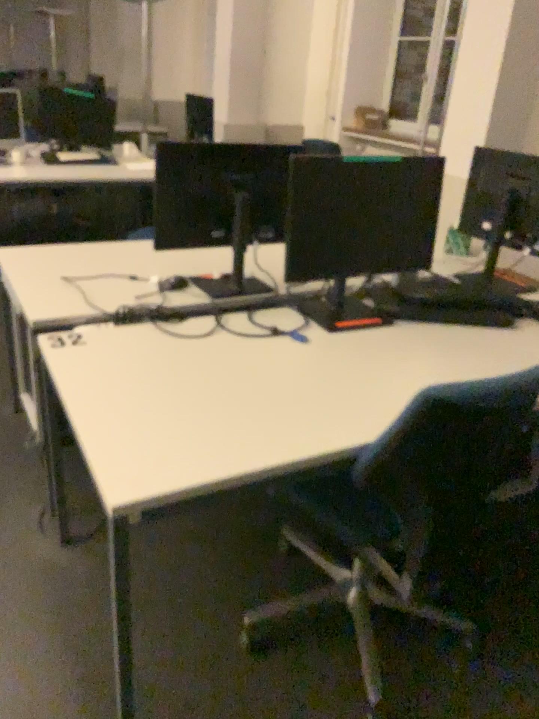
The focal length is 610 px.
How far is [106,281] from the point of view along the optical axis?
84.9 inches

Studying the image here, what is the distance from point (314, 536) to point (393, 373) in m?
0.72

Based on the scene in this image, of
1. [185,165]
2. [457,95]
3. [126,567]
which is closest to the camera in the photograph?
[126,567]

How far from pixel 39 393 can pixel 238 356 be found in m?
0.70

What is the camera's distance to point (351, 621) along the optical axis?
1.76 m

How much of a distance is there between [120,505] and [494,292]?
1611mm

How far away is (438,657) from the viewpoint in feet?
5.52

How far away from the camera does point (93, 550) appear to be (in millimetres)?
1940

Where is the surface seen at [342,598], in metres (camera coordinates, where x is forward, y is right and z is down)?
(1.78, 0.22, 0.72)

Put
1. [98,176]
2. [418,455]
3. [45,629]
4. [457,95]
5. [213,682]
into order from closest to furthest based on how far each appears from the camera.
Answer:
[418,455] < [213,682] < [45,629] < [457,95] < [98,176]

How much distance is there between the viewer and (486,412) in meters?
1.21

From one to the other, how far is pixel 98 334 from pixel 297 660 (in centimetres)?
106

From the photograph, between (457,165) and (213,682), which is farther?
(457,165)

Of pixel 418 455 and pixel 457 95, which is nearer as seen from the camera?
pixel 418 455

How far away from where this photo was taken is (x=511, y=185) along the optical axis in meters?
2.35

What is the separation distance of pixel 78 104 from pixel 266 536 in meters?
3.57

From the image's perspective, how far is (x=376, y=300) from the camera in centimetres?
213

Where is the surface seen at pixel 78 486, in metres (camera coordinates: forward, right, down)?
(1.94, -0.61, 0.43)

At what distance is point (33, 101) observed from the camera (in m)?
4.23

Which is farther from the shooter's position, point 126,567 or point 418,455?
point 126,567

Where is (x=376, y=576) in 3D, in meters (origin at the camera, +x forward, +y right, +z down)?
(1.80, 0.32, 0.66)

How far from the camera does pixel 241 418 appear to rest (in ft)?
4.53

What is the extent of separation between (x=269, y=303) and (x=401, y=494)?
926 millimetres
